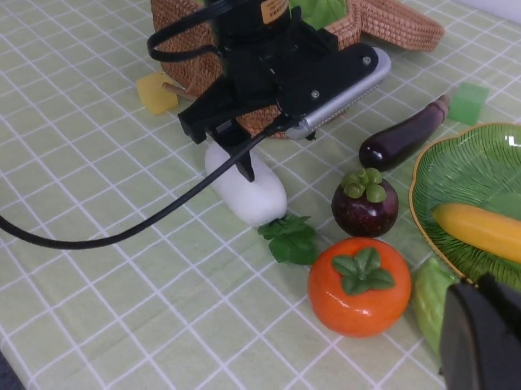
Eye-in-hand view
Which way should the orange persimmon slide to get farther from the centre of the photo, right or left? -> Right.
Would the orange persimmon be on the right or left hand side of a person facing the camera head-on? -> Left.
